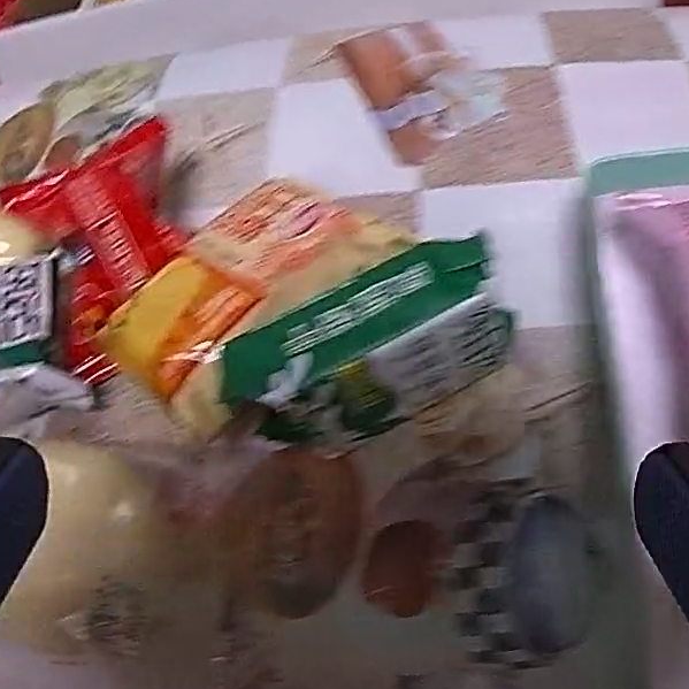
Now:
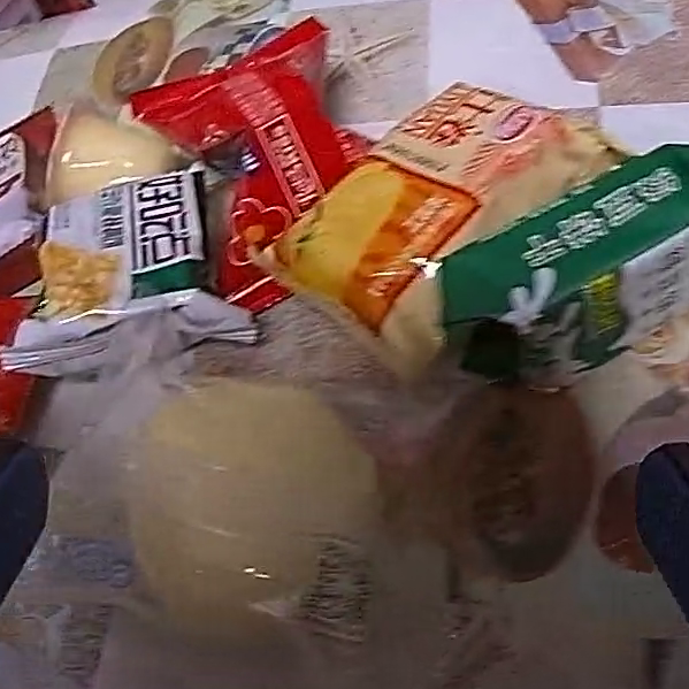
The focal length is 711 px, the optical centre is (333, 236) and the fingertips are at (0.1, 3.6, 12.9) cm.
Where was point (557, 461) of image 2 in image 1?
[331, 518]
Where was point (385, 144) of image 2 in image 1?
[199, 238]
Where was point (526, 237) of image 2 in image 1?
[289, 327]
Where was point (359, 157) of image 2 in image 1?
[176, 250]
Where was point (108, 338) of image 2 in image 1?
out of view
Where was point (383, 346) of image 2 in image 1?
[175, 417]
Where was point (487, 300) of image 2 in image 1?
[251, 382]
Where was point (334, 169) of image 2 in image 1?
[156, 261]
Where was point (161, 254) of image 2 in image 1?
[16, 332]
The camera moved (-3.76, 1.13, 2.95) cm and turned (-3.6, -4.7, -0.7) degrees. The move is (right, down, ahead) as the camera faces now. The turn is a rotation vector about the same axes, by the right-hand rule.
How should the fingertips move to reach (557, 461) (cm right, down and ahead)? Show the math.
Match in image 1: (331, 518)
Lens distortion: too large to triangulate
Depth by eye: about 15.1 cm
Right of the camera: about 5.1 cm
Down from the camera: about 5.1 cm
Offset = (right, down, depth) - fingertips = (5.1, 5.1, 15.1) - (0.1, 3.6, 12.9) = (5.0, 1.5, 2.2) cm
Would closing now pinch that exact spot? no
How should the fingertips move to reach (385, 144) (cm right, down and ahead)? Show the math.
Match in image 1: (199, 238)
Lens distortion: small
Without the rotation = (199, 238) rotated by (3.6, 4.7, 0.7) degrees = (259, 192)
Parallax in x = 259 - 385 = -126 px
Pixels from centre = 259 - 333 = -74 px
Depth = (focal length * move right - pixels from centre * move ahead) / parallax = (711 * (-3.76) - (-74) * 2.95) / (-126) = (-2673.36 - (-218.3)) / (-126) = -2455.06 / (-126) = 19.5 cm
Right of the camera = (x - centre x) * depth / focal length = (385 - 333) * 19.5 / 711 = 1.4 cm
Down from the camera = (y - centre y) * depth / focal length = (144 - 236) * 19.5 / 711 = -2.5 cm
Offset = (right, down, depth) - fingertips = (1.4, -2.5, 19.5) - (0.1, 3.6, 12.9) = (1.3, -6.1, 6.6) cm
Would closing now pinch that exact spot? no
